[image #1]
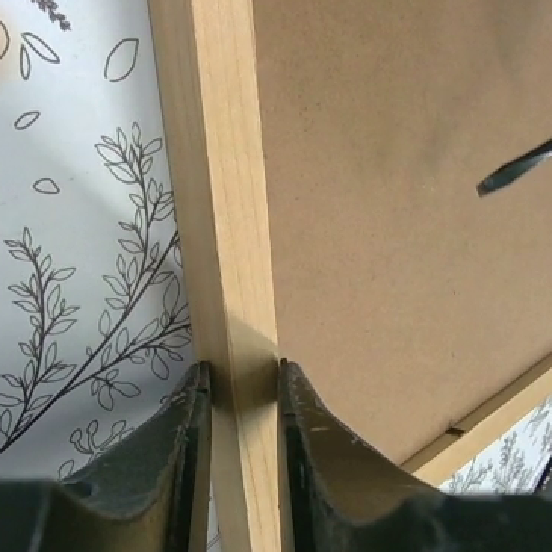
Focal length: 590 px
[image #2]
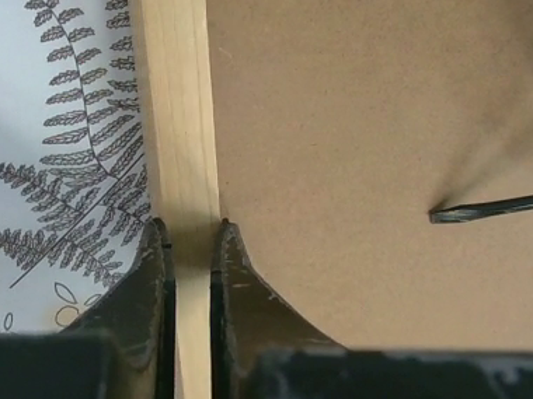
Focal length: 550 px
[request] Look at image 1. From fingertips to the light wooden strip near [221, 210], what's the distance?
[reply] ~4.5 centimetres.
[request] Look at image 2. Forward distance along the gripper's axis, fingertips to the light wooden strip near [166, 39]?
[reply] ~2.5 centimetres.
